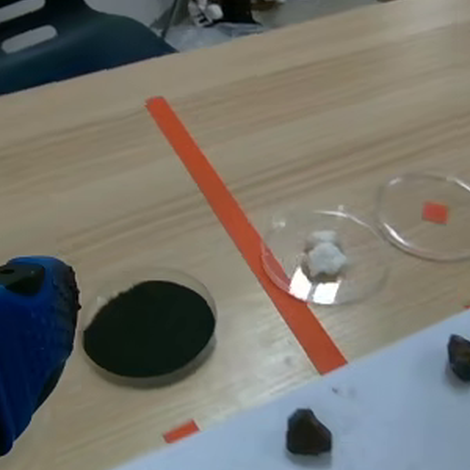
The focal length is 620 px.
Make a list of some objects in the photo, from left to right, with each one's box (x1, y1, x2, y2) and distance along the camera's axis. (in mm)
1. petri dish: [78, 268, 216, 387]; 394 mm
2. petri dish: [263, 208, 389, 306]; 433 mm
3. dark brown rock: [287, 409, 332, 456]; 337 mm
4. white chunk: [304, 243, 348, 280]; 423 mm
5. white chunk: [304, 230, 342, 252]; 438 mm

